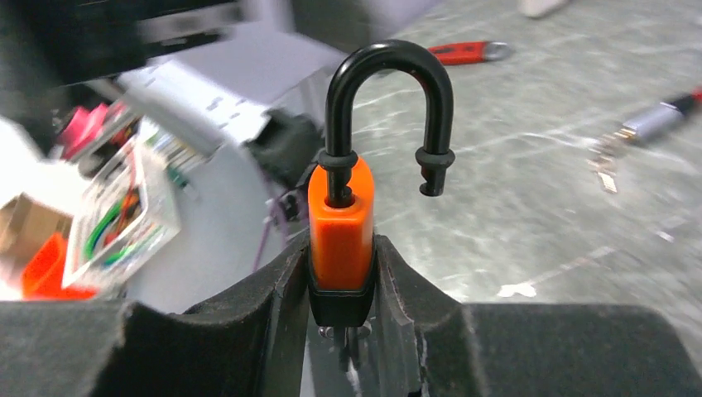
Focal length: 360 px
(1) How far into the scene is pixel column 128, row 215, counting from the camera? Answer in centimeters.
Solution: Estimated at 75.5 cm.
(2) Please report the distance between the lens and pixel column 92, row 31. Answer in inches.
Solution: About 5.3 in.
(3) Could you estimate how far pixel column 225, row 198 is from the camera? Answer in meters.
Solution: Close to 0.664 m.
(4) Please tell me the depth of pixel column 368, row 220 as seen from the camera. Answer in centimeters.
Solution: Maybe 10.3 cm.
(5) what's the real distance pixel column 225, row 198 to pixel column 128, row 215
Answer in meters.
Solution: My estimate is 0.260 m.
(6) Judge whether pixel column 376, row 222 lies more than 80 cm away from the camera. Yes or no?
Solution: no
